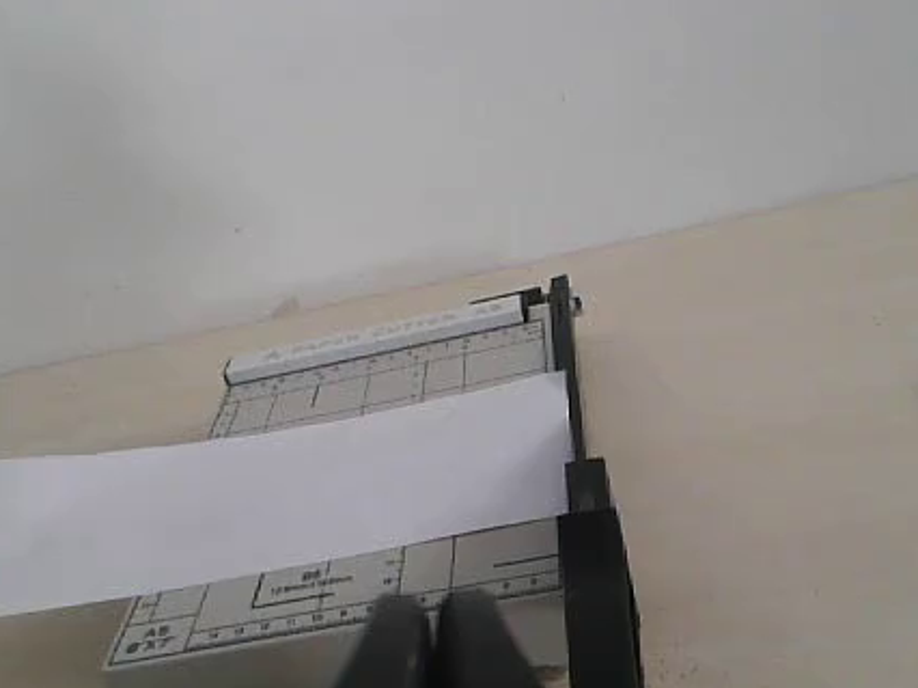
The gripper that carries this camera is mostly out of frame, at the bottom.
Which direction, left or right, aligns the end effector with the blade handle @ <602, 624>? right
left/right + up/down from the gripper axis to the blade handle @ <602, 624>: right by 0.048 meters, down by 0.095 meters
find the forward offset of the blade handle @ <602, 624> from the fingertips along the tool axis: 0.152 meters
